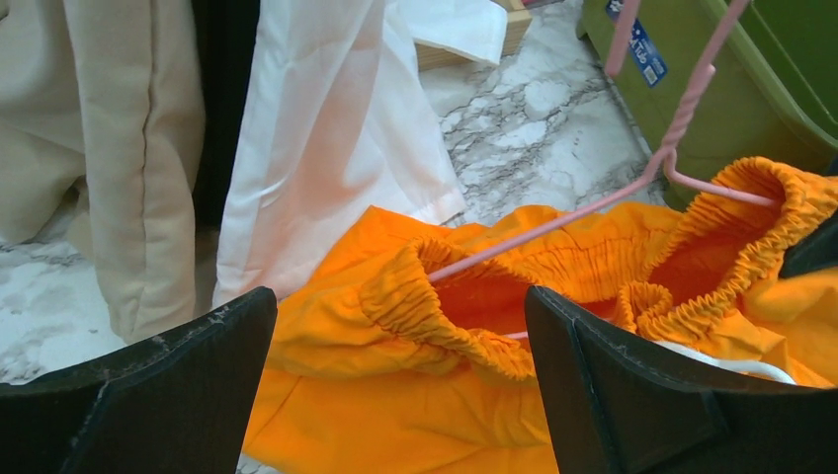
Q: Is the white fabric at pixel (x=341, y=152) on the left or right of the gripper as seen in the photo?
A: Going by the photo, left.
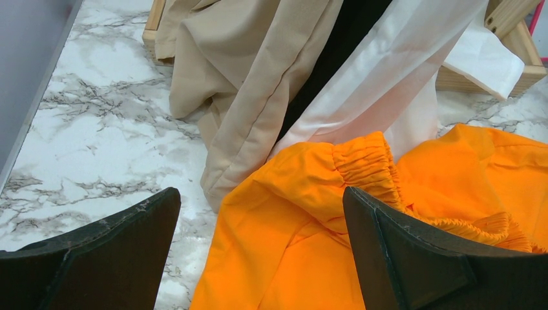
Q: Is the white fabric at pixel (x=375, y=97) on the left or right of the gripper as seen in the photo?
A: Going by the photo, right.
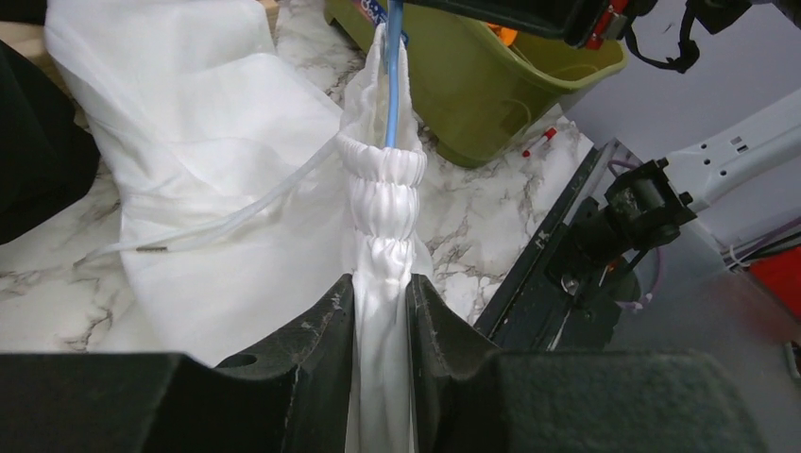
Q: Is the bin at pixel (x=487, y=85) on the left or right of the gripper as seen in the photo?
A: Going by the photo, right.
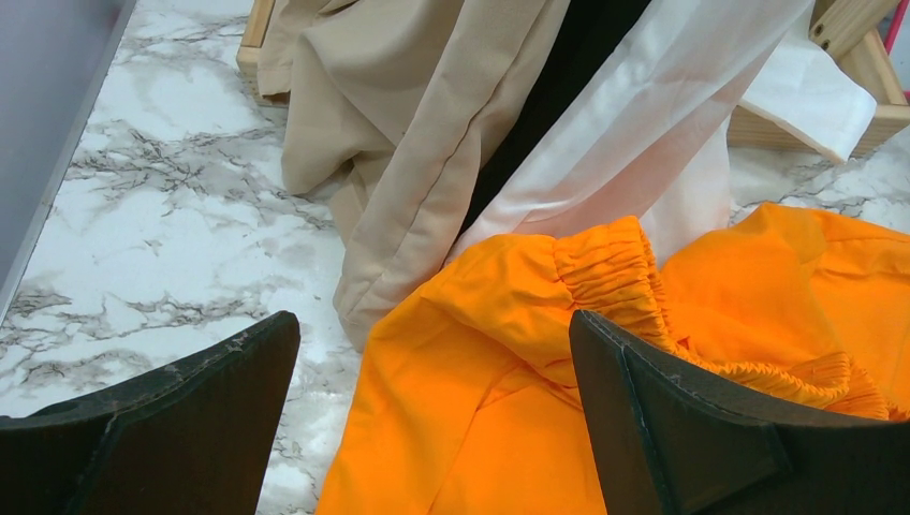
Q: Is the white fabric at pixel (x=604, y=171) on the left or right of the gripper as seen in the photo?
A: Going by the photo, right.
